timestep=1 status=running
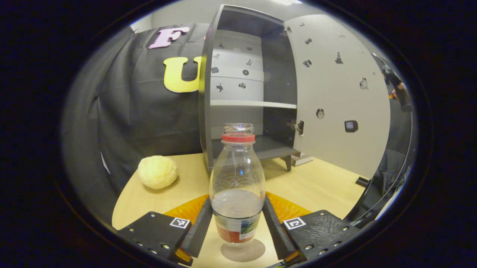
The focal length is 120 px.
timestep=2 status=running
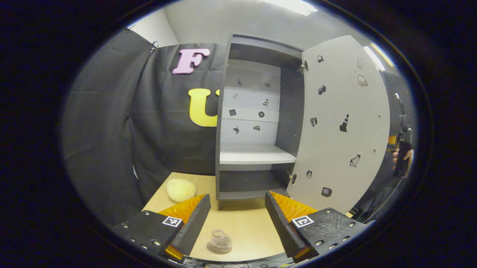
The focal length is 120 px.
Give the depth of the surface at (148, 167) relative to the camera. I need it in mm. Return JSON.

{"value_mm": 781}

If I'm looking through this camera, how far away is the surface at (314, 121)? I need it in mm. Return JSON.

{"value_mm": 389}

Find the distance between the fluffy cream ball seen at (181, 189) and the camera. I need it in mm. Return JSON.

{"value_mm": 498}

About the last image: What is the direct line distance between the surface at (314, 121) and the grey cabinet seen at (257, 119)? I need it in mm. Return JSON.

{"value_mm": 396}

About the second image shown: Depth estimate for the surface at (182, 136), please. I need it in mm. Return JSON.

{"value_mm": 811}

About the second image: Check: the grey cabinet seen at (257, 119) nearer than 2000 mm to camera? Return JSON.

{"value": true}

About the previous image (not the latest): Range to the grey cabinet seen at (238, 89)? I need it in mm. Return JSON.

{"value_mm": 602}

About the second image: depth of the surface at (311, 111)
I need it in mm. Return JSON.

{"value_mm": 412}

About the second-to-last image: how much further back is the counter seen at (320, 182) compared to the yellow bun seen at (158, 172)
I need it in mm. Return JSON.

{"value_mm": 61}

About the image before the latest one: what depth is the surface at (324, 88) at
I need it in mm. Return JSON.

{"value_mm": 283}

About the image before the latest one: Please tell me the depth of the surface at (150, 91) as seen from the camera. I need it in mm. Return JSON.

{"value_mm": 532}

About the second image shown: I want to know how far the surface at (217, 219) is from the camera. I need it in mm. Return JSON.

{"value_mm": 434}

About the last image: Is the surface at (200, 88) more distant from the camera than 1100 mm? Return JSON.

{"value": false}

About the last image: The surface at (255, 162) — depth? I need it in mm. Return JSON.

{"value_mm": 457}

